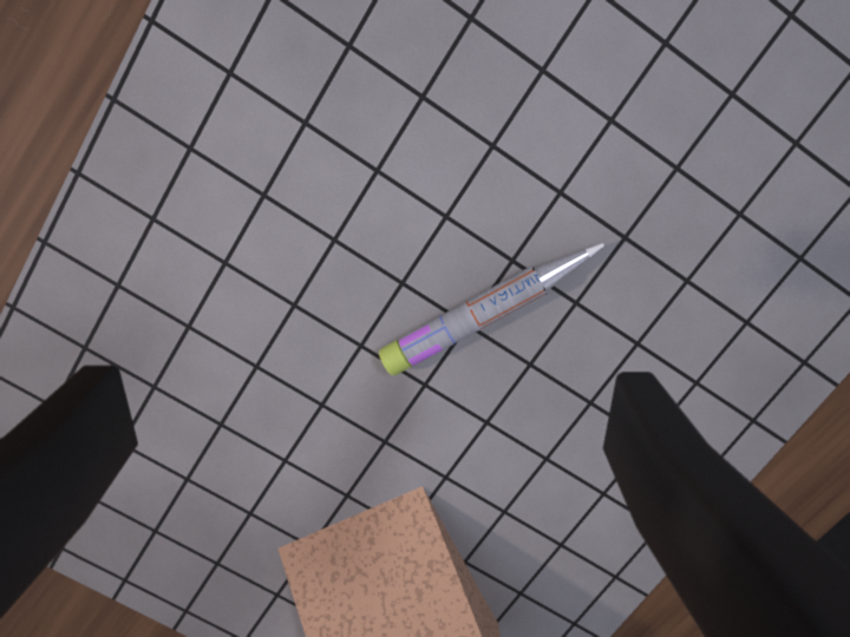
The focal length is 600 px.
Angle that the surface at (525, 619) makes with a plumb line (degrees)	90
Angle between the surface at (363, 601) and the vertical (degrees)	60
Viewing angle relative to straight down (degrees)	16
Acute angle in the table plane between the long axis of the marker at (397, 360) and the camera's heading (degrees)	60
